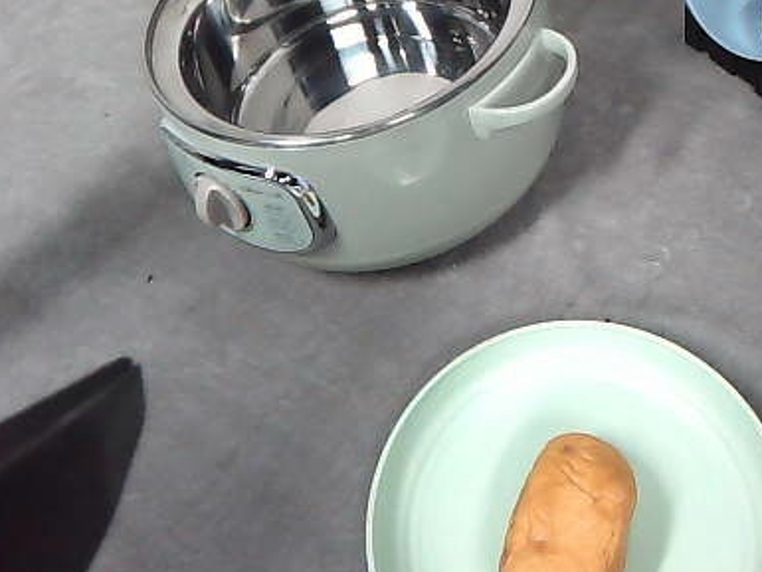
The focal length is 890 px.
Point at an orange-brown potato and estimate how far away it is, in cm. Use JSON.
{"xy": [561, 567], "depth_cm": 38.2}
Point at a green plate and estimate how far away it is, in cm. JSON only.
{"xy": [711, 563], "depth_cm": 41.6}
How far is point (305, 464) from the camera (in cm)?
48.8
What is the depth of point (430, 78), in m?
0.632
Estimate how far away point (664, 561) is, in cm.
42.1
